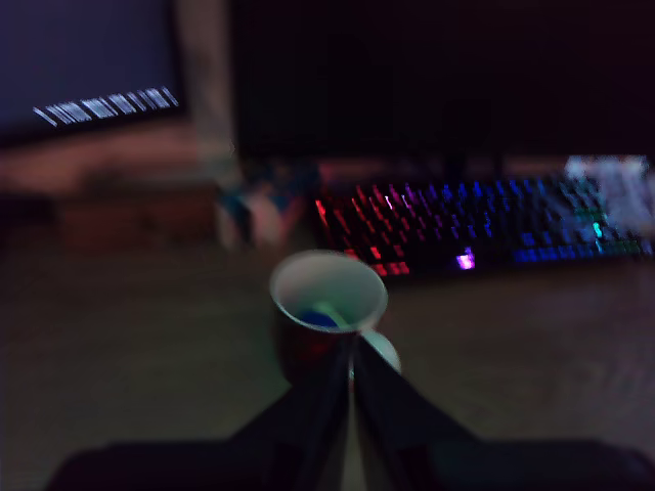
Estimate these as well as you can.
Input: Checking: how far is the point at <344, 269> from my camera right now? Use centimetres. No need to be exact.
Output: approximately 37 centimetres
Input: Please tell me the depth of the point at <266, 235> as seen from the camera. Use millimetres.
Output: approximately 489 millimetres
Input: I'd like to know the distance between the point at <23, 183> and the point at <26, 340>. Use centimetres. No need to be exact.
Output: approximately 19 centimetres
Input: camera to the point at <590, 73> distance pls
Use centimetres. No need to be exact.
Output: approximately 41 centimetres
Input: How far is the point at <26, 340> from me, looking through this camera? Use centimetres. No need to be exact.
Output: approximately 37 centimetres
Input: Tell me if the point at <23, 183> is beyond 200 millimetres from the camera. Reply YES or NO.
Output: YES
